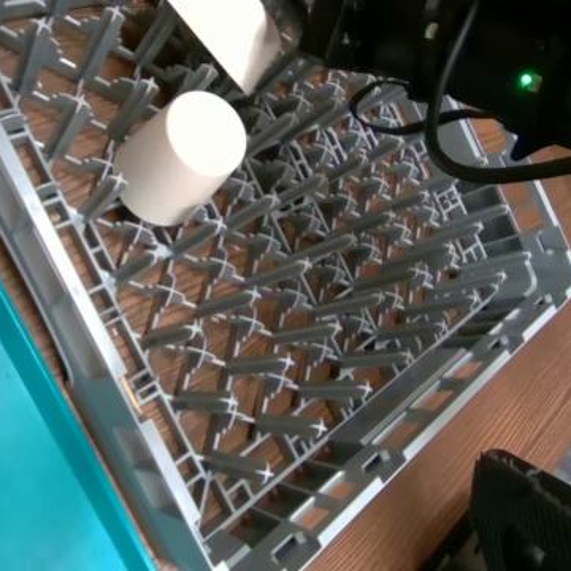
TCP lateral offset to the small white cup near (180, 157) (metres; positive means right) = -0.029
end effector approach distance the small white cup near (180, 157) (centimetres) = 24.8
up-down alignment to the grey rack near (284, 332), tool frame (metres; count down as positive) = 0.160
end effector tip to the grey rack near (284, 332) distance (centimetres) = 35.6
